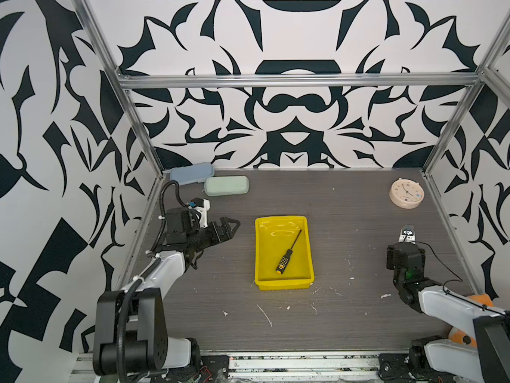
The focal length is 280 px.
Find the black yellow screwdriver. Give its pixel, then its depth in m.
(283, 262), 0.930 m
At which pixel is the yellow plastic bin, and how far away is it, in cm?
(284, 259), 93.3 cm
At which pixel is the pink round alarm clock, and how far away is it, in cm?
(406, 193), 112.2 cm
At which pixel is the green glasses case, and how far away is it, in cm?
(214, 187), 114.5 cm
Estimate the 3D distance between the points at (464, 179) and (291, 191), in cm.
64.1
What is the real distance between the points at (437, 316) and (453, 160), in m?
0.733
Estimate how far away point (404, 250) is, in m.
0.704
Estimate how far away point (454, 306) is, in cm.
54.7
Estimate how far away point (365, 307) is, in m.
0.867
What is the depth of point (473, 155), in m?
1.003
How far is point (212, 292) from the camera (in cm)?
89.6
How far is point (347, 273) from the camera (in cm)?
94.0
